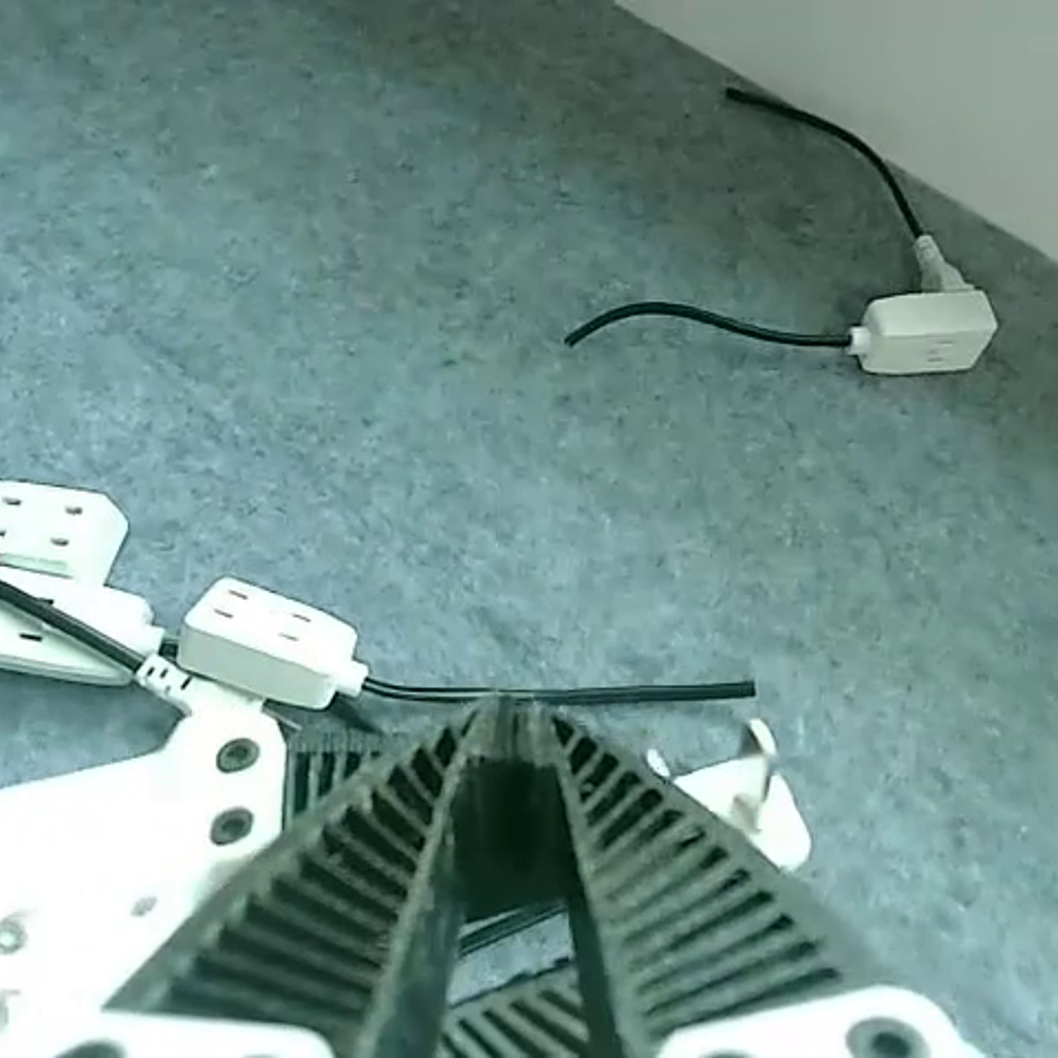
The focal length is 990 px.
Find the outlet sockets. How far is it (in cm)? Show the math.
Location: (267, 642)
Edges: (186, 615), (363, 681)
Apparent span = √((363 - 186)² + (681 - 615)²) = 189 px
Real span ≈ 5.5 cm
Distance from the camera = focal length · real span / apparent span = 990 · 5.5 / 189 = 28.8 cm
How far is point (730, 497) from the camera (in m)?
0.373
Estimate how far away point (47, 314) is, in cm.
37.1
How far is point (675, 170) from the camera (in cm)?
44.1
